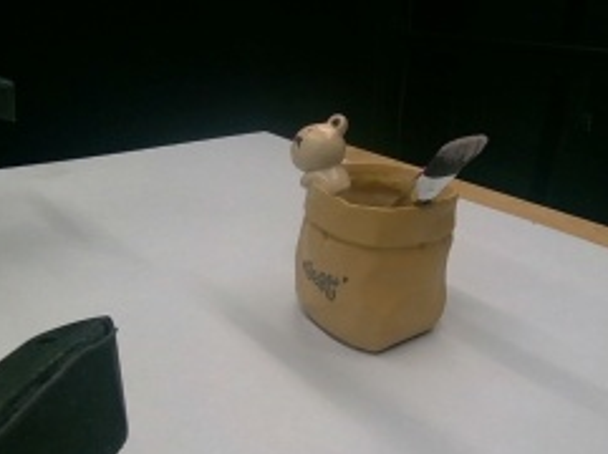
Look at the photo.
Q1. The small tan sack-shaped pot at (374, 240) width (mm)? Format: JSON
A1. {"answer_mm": 74}

